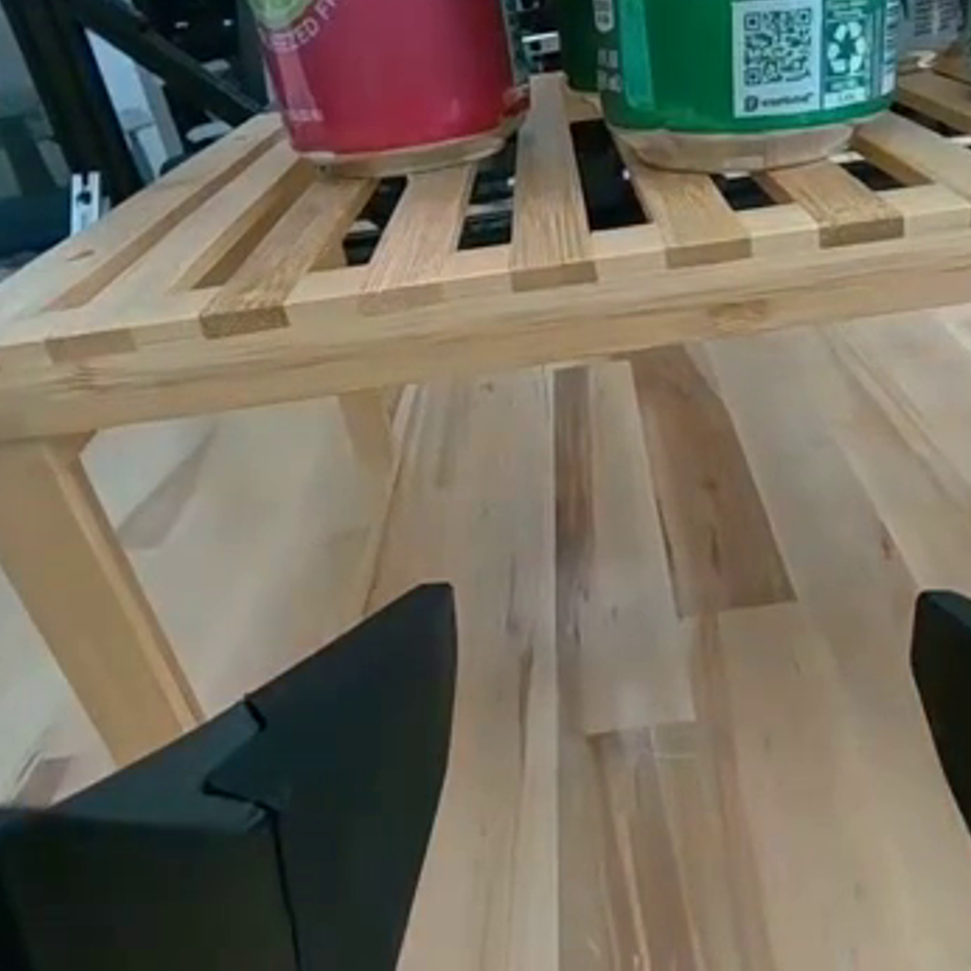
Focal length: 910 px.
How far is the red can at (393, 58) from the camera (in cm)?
22.4
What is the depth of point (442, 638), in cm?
9.2
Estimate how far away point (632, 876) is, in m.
0.245
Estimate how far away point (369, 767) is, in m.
0.075
